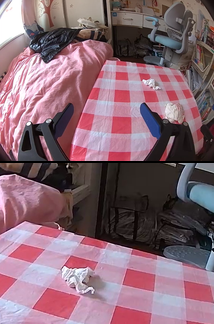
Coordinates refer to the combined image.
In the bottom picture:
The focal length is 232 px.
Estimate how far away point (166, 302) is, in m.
0.362
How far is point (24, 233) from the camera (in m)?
0.525
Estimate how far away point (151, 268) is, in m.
0.445
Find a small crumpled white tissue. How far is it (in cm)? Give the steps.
Position in the image: (80, 279)
Opposite edges: (77, 268), (77, 292)
Span in pixels = 292 - 268 = 24 px
Physical span ≈ 4.1 cm
Distance from the camera = focal length * physical span / span in pixels = 232 * 4.1 / 24 = 39.6 cm
